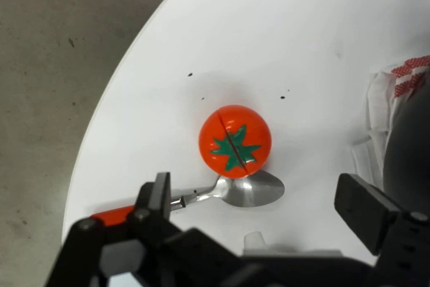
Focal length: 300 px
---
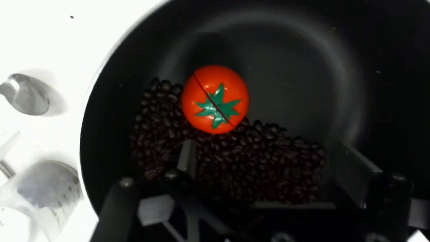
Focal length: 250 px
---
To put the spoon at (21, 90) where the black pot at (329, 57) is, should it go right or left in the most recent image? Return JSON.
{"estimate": "right"}
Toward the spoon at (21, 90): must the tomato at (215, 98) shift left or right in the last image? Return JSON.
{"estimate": "left"}
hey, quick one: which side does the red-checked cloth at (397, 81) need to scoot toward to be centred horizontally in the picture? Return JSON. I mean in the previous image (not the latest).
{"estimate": "left"}
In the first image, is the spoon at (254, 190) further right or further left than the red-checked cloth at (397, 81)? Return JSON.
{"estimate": "left"}
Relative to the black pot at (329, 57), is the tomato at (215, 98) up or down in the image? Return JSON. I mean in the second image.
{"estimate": "down"}
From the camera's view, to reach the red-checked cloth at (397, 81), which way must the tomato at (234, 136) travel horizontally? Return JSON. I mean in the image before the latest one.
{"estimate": "right"}
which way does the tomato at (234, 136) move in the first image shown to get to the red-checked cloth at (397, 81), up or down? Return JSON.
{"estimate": "up"}
